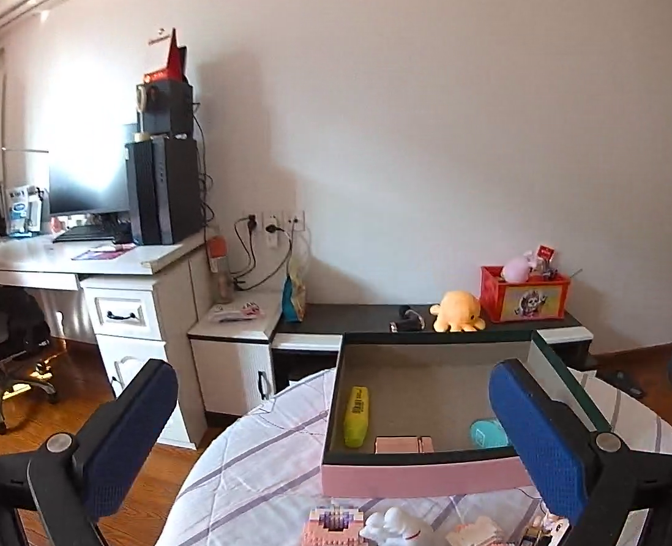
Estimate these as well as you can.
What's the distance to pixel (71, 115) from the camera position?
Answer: ~1430mm
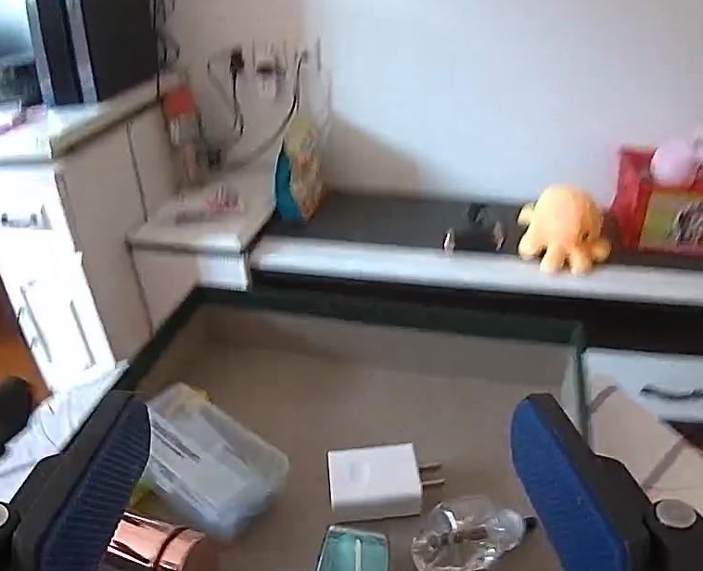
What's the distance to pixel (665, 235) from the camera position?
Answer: ~1118mm
